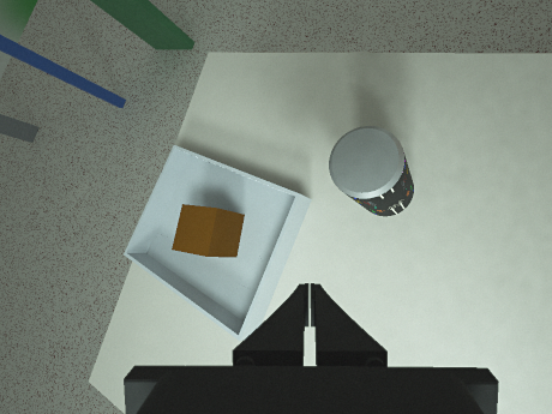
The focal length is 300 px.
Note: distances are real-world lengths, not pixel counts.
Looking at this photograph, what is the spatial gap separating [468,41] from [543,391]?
1411mm

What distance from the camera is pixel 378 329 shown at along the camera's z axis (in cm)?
33.2

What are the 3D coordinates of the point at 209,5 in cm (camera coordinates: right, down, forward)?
(-46.0, -144.5, 203.4)

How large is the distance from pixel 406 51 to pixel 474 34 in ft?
0.946

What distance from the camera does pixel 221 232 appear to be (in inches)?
15.75

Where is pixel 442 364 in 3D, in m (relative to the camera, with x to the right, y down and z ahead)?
(0.169, 0.156, 0.298)

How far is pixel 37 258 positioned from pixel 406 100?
2830mm

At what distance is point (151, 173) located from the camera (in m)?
1.993

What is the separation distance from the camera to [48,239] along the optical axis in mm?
2398

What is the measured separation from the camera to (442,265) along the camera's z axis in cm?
30.8

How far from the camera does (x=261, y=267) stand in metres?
0.413

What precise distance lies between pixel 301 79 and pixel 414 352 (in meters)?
0.381

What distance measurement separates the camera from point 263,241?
1.371 ft

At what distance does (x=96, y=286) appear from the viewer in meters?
2.043

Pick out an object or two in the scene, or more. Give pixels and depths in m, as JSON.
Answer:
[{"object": "tray", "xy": [219, 276], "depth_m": 0.444}, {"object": "can", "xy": [372, 171], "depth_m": 0.239}, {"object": "cube", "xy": [208, 232], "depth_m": 0.389}]
